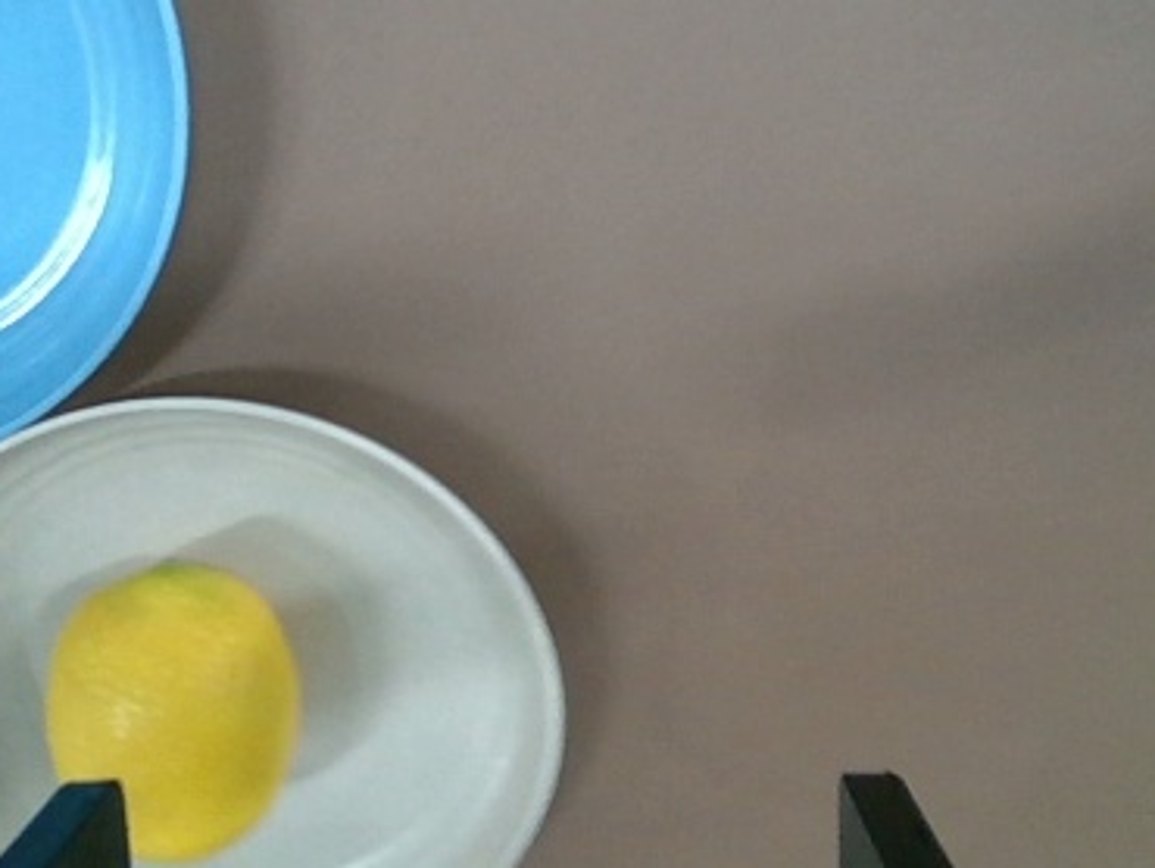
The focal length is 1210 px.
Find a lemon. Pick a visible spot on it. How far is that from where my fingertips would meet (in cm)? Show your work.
Where the fingertips would meet: pixel (487, 794), depth ≈ 16.4 cm
Lemon: pixel (173, 694), depth ≈ 29.7 cm
Forward = object depth − fingertip depth = 29.7 − 16.4 = 13.3 cm
Right of the fingertips ≈ -8.6 cm
Down from the fingertips ≈ 2.4 cm
Distance = √(forward² + right² + down²) = √(13.3² + (-8.6)² + 2.4²) = 16.0 cm
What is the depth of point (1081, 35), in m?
0.310
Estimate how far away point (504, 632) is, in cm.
33.4
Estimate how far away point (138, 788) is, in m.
0.296
